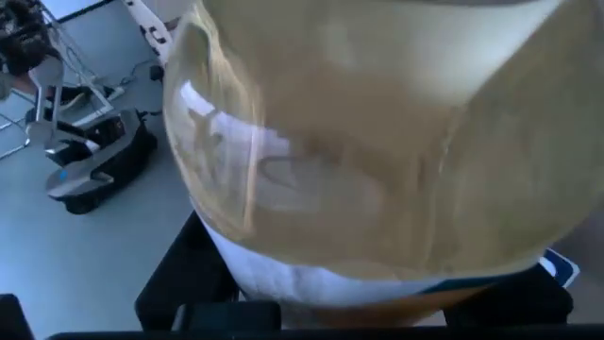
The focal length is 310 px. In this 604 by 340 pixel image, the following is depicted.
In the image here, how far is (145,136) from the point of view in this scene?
153.5cm

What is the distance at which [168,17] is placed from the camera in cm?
62.8

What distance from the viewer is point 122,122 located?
144.9 centimetres
